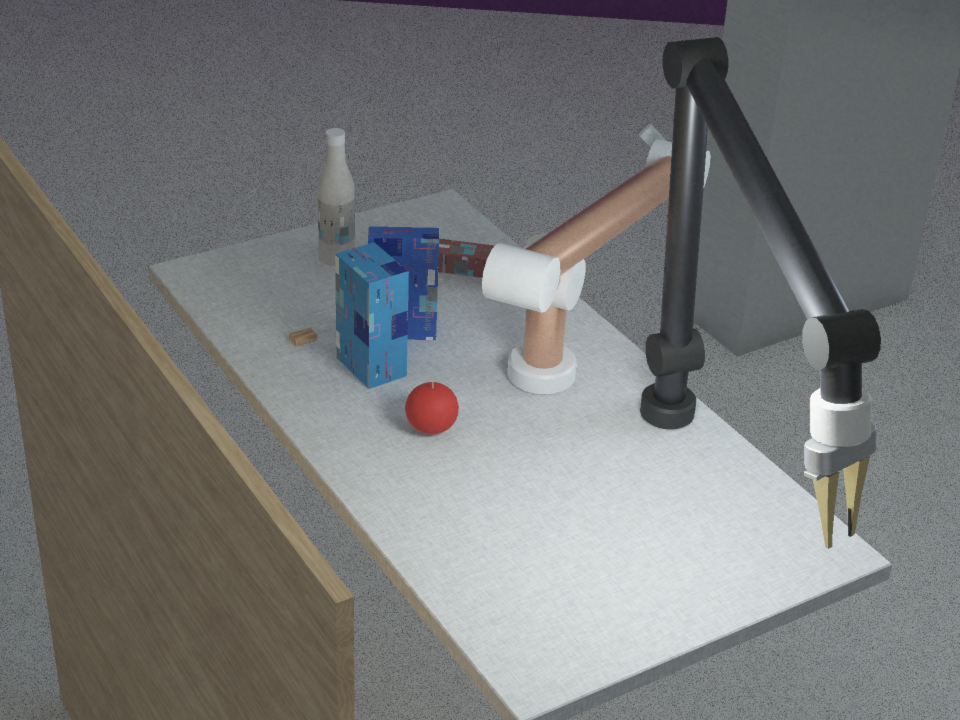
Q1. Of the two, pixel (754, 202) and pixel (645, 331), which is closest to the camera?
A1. pixel (754, 202)

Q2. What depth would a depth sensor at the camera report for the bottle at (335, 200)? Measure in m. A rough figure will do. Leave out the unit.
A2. 2.7

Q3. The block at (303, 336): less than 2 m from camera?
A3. no

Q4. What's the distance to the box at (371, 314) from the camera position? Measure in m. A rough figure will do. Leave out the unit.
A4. 2.4

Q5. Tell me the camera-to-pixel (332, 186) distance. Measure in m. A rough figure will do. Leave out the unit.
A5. 2.6

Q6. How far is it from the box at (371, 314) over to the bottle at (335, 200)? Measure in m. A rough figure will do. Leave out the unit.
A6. 0.4

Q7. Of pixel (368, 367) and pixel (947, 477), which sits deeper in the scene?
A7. pixel (947, 477)

